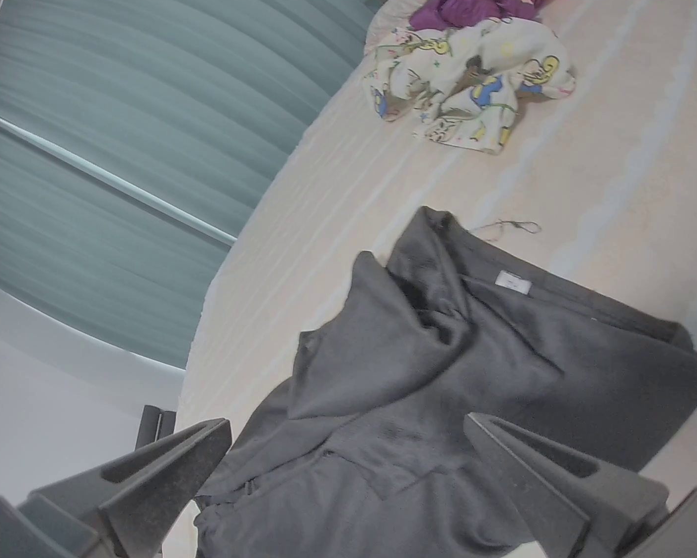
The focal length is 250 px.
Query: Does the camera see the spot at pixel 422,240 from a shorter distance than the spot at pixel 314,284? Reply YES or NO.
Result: YES
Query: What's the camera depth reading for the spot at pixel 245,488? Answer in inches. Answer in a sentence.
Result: The distance from the camera to the spot at pixel 245,488 is 9.6 inches.
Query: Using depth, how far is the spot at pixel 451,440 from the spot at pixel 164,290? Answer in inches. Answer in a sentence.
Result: Measured point to point, the spot at pixel 451,440 and the spot at pixel 164,290 are 83.6 inches apart.
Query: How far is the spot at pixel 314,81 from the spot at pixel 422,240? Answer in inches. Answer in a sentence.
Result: The direct distance between the spot at pixel 314,81 and the spot at pixel 422,240 works out to 58.4 inches.
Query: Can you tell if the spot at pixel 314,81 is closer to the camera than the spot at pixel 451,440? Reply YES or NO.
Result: NO
